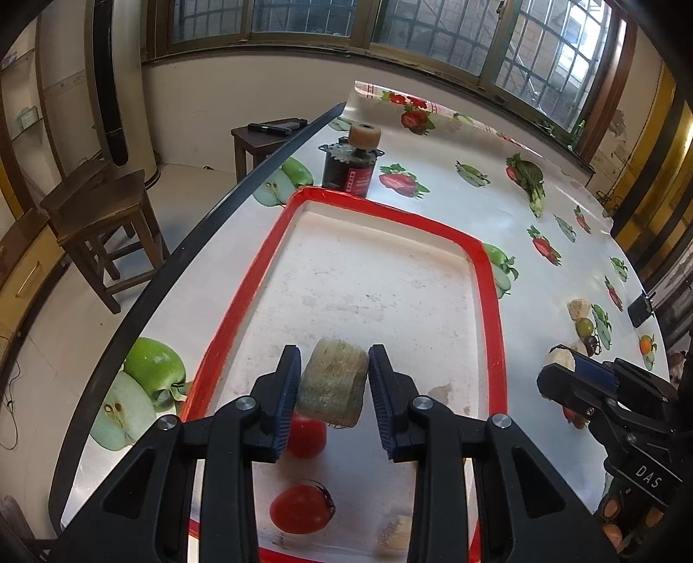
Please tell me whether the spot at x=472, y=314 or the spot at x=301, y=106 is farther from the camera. The spot at x=301, y=106.
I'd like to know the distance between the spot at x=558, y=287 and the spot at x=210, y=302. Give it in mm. 433 millimeters.
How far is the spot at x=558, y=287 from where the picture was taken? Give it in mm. 286 millimeters.
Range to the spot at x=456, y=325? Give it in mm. 220 millimeters.
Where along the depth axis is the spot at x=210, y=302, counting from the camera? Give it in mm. 186 millimeters.
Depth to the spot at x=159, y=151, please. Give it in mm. 1525 millimeters.
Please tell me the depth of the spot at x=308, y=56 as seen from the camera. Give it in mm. 937 millimeters.
